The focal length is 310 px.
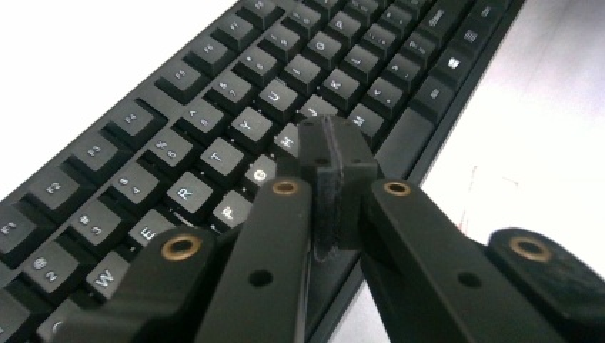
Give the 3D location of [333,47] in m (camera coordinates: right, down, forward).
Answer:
(0.015, -0.061, 0.152)

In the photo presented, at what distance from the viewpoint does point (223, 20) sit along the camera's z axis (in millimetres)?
152

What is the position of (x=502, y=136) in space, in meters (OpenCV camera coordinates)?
(0.107, -0.019, 0.165)

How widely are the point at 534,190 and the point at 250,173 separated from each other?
0.461 ft

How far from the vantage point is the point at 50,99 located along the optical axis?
0.497ft

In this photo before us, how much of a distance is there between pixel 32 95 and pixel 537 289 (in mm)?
208

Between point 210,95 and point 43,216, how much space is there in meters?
0.079

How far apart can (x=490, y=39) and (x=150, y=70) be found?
186mm

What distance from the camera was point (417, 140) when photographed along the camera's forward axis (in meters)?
0.139

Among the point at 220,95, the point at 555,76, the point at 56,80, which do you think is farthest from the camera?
the point at 555,76

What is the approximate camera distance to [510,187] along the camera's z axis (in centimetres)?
15.4

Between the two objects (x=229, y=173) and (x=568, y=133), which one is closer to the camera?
(x=229, y=173)

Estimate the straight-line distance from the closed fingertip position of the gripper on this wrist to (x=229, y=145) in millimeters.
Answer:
40

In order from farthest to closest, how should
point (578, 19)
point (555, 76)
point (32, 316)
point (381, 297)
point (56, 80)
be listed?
point (578, 19) > point (555, 76) > point (56, 80) > point (32, 316) > point (381, 297)

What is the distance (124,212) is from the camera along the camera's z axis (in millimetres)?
117

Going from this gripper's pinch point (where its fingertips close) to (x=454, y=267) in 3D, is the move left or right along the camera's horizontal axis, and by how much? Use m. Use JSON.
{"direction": "right", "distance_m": 0.022}

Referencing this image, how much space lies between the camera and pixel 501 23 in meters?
0.176

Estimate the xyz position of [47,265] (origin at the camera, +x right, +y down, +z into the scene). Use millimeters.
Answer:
(-87, 32, 105)

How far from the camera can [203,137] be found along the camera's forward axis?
0.129 m

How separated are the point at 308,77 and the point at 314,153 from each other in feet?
0.223

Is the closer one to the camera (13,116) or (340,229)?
(340,229)

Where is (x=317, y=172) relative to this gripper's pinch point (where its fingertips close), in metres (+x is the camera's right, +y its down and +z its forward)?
(-0.001, 0.005, -0.027)

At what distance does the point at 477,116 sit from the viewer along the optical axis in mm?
169

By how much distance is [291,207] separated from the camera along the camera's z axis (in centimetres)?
7.1

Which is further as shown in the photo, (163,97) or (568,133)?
(568,133)

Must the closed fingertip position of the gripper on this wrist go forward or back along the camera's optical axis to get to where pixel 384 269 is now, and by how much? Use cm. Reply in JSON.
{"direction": "back", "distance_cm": 3.5}
